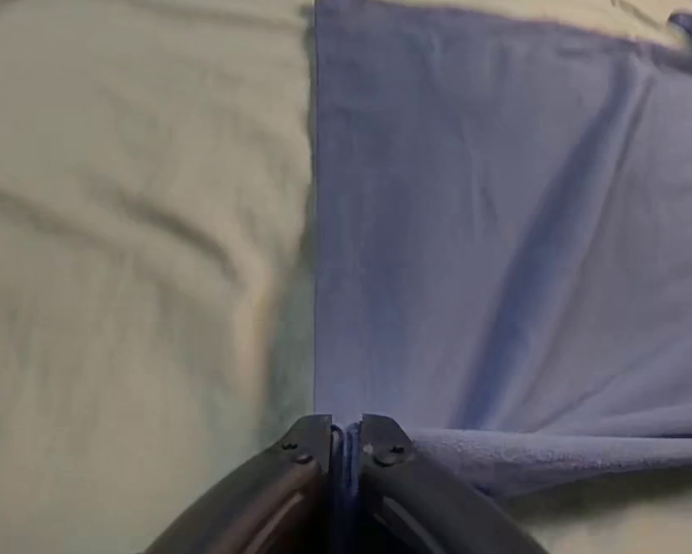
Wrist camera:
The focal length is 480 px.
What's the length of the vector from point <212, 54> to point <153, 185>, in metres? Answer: 0.138
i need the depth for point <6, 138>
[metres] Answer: 0.257
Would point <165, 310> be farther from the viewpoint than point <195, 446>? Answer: Yes
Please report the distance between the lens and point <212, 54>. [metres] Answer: 0.318
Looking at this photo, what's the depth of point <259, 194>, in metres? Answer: 0.243
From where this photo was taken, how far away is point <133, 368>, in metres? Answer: 0.185
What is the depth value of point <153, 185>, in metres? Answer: 0.241
